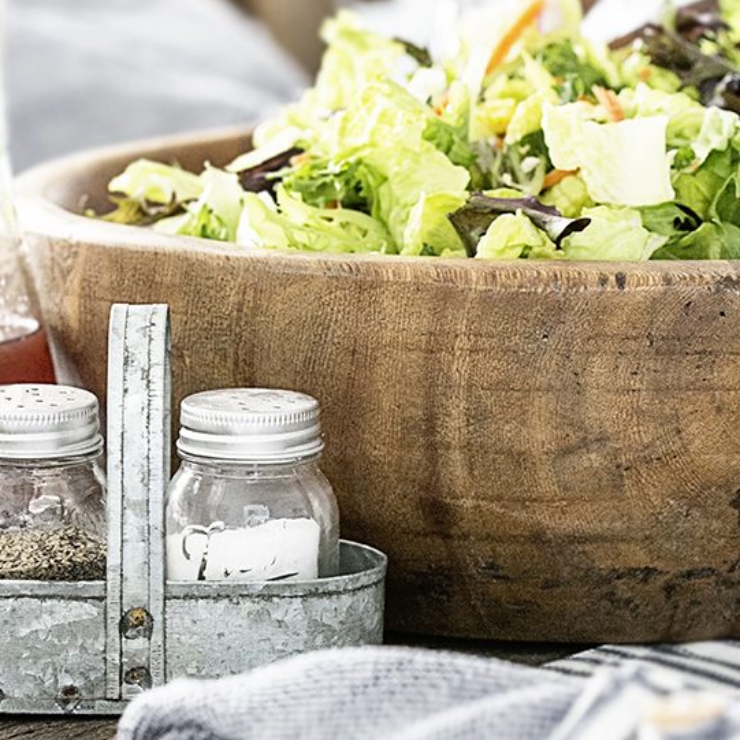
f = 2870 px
What's the straight distance from the galvanized metal caddy near column 130, row 601 over to the mason jar salt shaker near column 250, row 490, in cm? Digits only.
5.0
How much greater is the camera distance to the shredded carrot in salad near column 516, row 32 than to the perforated metal shaker lid near column 28, row 421, in cm? Digits only.
26.5
For this image, is the galvanized metal caddy near column 130, row 601 less than 51 cm away from the camera?
No
i need the depth for the mason jar salt shaker near column 250, row 490
[cm] Digits only.
87.5
Pixel column 461, row 278 is how far from the camera, in cm? Digits only.
88.9
What's the distance between the shredded carrot in salad near column 516, row 32 and pixel column 461, row 278, in cm? Digits only.
27.2
Along the viewing direction, how far away is pixel column 248, row 565, in cm? Digits only.
87.8
Now find how far the perforated metal shaker lid near column 28, row 421 is from pixel column 658, row 419. [cm] Digits only.
19.6
